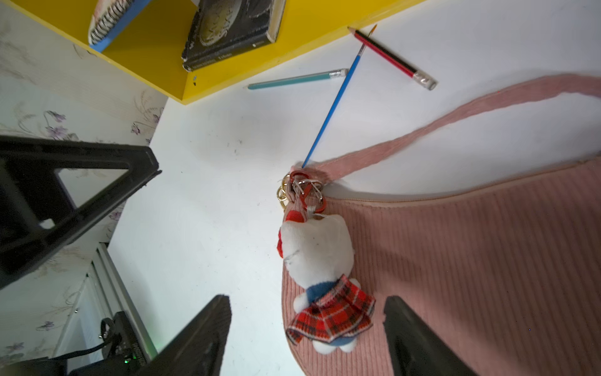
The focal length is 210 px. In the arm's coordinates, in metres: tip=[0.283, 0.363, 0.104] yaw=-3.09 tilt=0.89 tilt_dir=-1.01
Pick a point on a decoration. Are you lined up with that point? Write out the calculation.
Decoration: pixel (316, 250)
Where the gripper would land if lowered vertically: (340, 292)
Error right in the image ≈ -0.015 m
Error up in the image ≈ 0.024 m
Image right, in the arm's axes = (cos(yaw), sin(yaw)) = (cos(-3.09), sin(-3.09)) = (-0.999, -0.052)
Image up, in the arm's axes = (-sin(yaw), cos(yaw)) = (0.052, -0.999)
Move = error right × image right + error up × image up = -0.015 × (-0.999, -0.052) + 0.024 × (0.052, -0.999) = (0.016, -0.023) m
Target = tip + move = (0.283, 0.363) + (0.016, -0.023) = (0.299, 0.340) m
Distance to move = √(0.016² + (-0.023)²) = 0.028 m
Lined up (within 0.02 m)? 0.028 ≥ 0.02, so no
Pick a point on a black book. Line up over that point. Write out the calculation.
Black book: pixel (230, 28)
Where the gripper would land if lowered vertically: (340, 292)
Error right in the image ≈ -0.173 m
Error up in the image ≈ 0.334 m
Image right, in the arm's axes = (cos(yaw), sin(yaw)) = (cos(-3.09), sin(-3.09)) = (-0.999, -0.052)
Image up, in the arm's axes = (-sin(yaw), cos(yaw)) = (0.052, -0.999)
Move = error right × image right + error up × image up = -0.173 × (-0.999, -0.052) + 0.334 × (0.052, -0.999) = (0.190, -0.325) m
Target = tip + move = (0.283, 0.363) + (0.190, -0.325) = (0.473, 0.038) m
Distance to move = √(0.190² + (-0.325)²) = 0.376 m
Already lined up (within 0.02 m)? 0.376 ≥ 0.02, so no
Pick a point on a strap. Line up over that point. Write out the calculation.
Strap: pixel (422, 130)
Where the gripper would land if lowered vertically: (340, 292)
Error right in the image ≈ 0.059 m
Error up in the image ≈ 0.114 m
Image right, in the arm's axes = (cos(yaw), sin(yaw)) = (cos(-3.09), sin(-3.09)) = (-0.999, -0.052)
Image up, in the arm's axes = (-sin(yaw), cos(yaw)) = (0.052, -0.999)
Move = error right × image right + error up × image up = 0.059 × (-0.999, -0.052) + 0.114 × (0.052, -0.999) = (-0.053, -0.117) m
Target = tip + move = (0.283, 0.363) + (-0.053, -0.117) = (0.230, 0.246) m
Distance to move = √((-0.053)² + (-0.117)²) = 0.128 m
Already lined up (within 0.02 m)? 0.128 ≥ 0.02, so no
